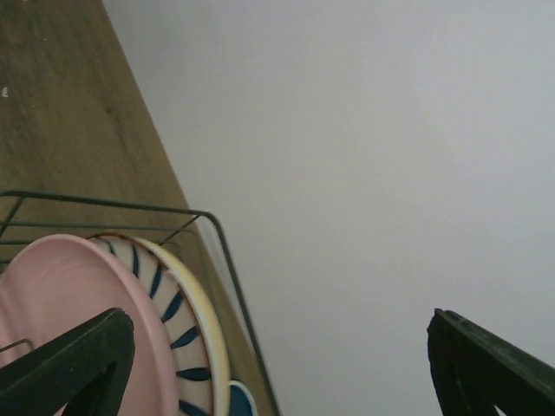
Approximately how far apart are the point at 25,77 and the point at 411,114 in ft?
1.599

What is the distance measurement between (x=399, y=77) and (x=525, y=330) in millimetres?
347

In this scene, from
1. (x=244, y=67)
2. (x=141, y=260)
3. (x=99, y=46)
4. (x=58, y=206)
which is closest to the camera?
(x=141, y=260)

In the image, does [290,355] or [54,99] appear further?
[290,355]

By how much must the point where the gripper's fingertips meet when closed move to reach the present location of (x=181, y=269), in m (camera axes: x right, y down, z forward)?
(-0.066, 0.008, 0.135)

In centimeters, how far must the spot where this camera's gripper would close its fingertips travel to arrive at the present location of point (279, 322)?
46.8

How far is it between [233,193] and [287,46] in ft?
0.776

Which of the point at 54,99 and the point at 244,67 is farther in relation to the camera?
the point at 244,67

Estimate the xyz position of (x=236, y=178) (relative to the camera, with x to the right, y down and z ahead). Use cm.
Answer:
(-6.4, -4.7, 54.6)

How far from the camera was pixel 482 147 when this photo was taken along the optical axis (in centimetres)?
40.2

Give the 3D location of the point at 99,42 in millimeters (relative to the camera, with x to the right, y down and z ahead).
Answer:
(-299, -282, 568)

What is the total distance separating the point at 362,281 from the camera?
479mm

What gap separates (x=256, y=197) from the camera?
0.535m

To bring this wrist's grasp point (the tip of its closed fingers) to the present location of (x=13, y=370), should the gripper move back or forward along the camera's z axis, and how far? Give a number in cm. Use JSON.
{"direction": "back", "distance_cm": 3.6}

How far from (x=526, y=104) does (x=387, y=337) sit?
13.31 inches

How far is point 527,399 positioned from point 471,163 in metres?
0.411

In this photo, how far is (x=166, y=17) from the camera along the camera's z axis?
57.3cm

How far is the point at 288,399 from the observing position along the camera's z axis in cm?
54.4

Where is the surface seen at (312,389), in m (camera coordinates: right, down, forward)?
(0.058, 0.284, 0.525)

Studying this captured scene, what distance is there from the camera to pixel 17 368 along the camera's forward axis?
6.0cm

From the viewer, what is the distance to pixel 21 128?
38.3 cm

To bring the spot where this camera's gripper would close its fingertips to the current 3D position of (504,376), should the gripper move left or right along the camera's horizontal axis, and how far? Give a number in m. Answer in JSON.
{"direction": "right", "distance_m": 0.042}

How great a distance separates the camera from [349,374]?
498 millimetres

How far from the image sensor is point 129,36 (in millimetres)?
610

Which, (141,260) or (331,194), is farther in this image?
(331,194)

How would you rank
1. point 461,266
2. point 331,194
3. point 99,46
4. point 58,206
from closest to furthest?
point 58,206 < point 461,266 < point 331,194 < point 99,46

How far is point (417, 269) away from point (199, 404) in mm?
341
